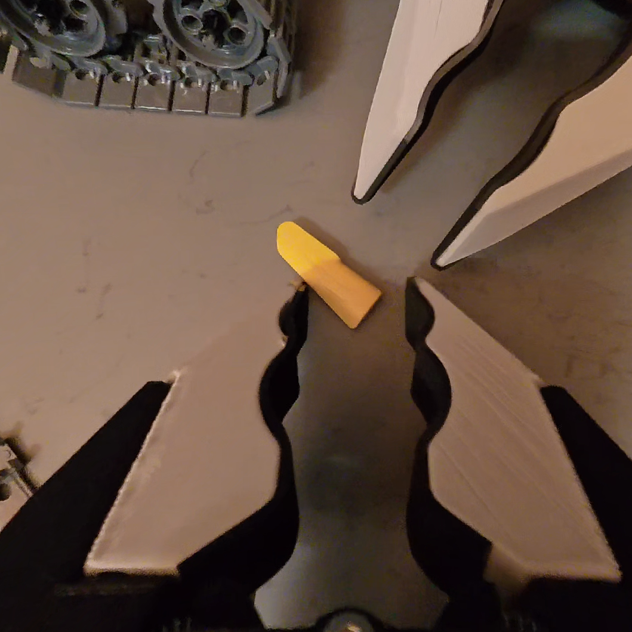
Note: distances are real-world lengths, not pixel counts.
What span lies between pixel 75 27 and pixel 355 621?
0.609ft

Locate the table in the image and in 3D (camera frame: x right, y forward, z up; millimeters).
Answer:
(63, 260), at (-79, 163, 17)

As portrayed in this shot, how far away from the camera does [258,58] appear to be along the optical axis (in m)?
0.16

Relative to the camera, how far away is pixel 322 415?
0.15m

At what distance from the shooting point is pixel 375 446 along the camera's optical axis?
0.14 m

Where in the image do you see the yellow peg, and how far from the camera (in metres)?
(326, 274), 0.151 metres

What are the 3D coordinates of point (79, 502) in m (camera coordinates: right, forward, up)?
(-0.035, 0.073, -0.028)

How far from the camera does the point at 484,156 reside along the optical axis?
16.6 cm

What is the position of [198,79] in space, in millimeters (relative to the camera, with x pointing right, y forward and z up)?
(-39, 173, 80)

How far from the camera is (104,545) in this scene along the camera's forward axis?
6.7cm

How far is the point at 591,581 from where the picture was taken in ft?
0.19

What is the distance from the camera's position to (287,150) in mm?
170

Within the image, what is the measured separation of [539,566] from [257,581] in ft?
0.13

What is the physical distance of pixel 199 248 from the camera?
0.532 ft
